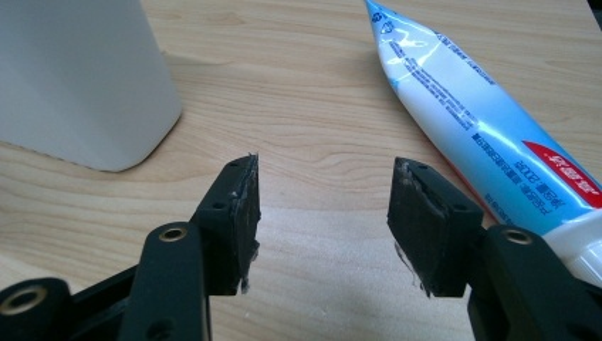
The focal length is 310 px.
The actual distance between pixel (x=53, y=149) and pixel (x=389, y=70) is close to 8.0 in.
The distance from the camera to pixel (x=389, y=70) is 7.5 in.
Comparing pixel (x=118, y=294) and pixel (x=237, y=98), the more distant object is pixel (x=237, y=98).
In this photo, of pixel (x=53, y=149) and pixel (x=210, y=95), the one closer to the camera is pixel (x=53, y=149).
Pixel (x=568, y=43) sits 9.5 in from the camera.
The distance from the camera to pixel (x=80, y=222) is 6.5 in.
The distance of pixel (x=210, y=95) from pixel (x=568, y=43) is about 11.0 in.
